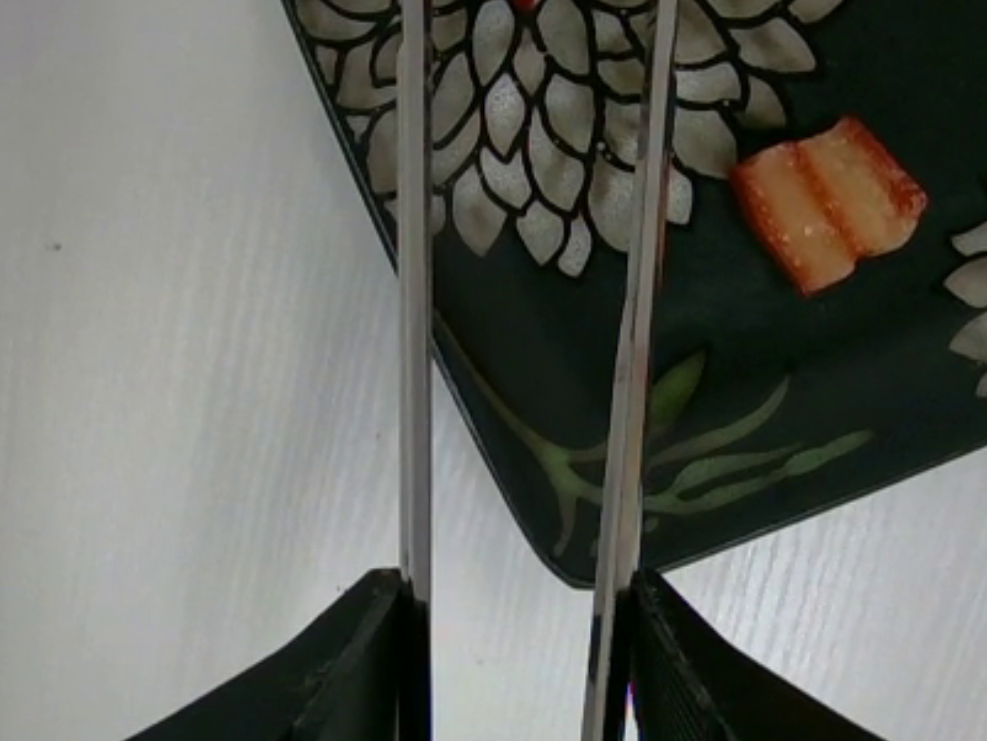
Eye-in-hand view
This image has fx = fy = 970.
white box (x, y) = white box not found
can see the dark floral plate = yep
